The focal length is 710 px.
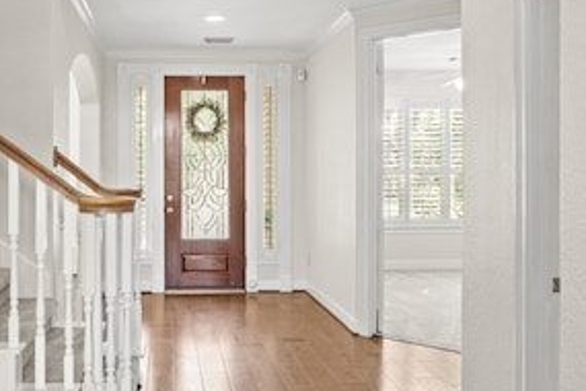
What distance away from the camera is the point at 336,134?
20.0ft

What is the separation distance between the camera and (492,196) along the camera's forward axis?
296 centimetres

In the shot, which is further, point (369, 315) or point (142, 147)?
point (142, 147)

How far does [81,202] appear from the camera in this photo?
2685 mm

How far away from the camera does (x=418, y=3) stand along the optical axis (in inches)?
206

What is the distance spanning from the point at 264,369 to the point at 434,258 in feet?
17.8

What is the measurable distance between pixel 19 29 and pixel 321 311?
374cm

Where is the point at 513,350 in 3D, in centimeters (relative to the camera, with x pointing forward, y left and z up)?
(278, -80, -57)

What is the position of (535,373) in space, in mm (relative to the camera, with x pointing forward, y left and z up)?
(2701, -852, -634)

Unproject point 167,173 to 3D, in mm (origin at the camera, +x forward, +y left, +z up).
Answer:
(7130, 1289, 222)

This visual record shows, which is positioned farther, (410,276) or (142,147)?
(410,276)

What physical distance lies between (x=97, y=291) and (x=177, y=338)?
2.70 metres

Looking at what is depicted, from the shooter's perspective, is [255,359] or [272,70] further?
[272,70]

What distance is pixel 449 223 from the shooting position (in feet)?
31.8

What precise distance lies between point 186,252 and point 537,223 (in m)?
4.94

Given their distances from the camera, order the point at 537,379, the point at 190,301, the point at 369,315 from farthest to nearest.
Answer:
the point at 190,301 > the point at 369,315 > the point at 537,379

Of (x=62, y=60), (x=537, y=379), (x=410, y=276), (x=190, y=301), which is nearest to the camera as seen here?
(x=537, y=379)

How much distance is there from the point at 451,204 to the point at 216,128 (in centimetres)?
386

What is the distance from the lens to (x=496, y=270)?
2.93 metres

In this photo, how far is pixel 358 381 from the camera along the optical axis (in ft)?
14.4

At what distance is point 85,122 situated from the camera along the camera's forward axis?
263 inches

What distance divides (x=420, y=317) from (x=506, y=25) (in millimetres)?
3951

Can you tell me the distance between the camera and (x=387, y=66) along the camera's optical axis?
9119 mm
